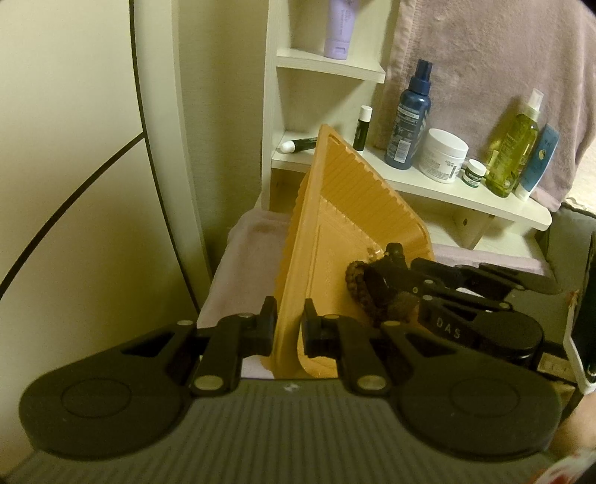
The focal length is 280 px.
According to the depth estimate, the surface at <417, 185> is thirty-three centimetres from the camera.
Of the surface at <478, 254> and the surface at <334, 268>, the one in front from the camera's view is the surface at <334, 268>.
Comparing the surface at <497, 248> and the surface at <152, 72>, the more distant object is the surface at <497, 248>.
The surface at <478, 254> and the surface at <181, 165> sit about fifty-one centimetres from each other.
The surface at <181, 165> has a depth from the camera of forty-three centimetres.
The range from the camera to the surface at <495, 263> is thirty-seven centimetres.
